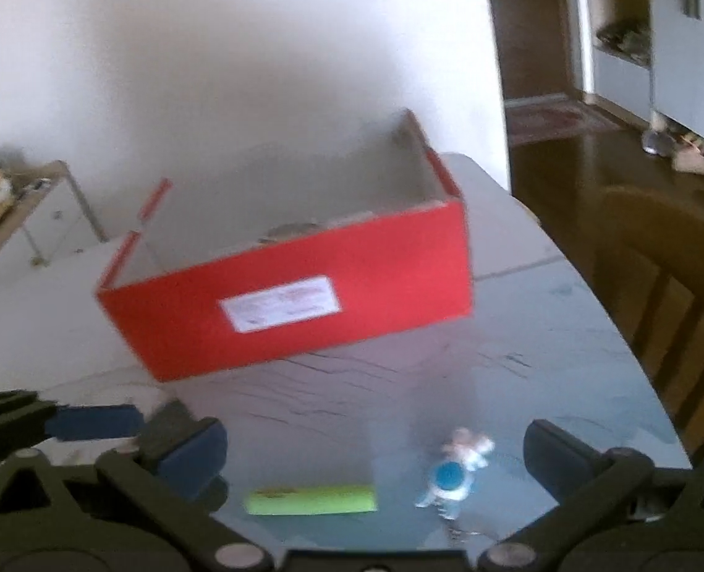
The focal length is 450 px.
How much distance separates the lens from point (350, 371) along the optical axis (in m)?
0.340

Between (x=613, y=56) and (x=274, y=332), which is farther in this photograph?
(x=613, y=56)

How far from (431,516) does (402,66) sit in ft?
3.803

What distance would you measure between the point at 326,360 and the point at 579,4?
2.917 meters

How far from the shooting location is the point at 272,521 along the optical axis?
257mm

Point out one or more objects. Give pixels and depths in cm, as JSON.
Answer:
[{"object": "battery", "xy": [313, 500], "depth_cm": 24.6}, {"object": "low sideboard", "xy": [16, 216], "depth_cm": 96.5}, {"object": "box", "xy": [288, 302], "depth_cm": 32.8}]

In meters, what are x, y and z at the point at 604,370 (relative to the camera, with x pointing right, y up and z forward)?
(0.174, -0.057, 0.280)

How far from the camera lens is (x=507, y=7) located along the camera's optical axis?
2332mm

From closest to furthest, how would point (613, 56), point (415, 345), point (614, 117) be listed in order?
point (415, 345)
point (613, 56)
point (614, 117)

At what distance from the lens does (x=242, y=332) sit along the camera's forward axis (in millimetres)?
345

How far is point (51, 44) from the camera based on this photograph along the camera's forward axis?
3.108 ft

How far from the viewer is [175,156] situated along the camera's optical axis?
1219 mm

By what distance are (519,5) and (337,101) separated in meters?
1.990

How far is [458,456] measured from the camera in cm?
24.7

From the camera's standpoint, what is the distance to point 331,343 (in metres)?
0.360

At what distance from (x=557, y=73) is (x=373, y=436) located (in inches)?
121.28

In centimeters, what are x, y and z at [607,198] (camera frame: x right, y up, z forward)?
(27.0, 9.8, 43.0)

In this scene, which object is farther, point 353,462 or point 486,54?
point 486,54
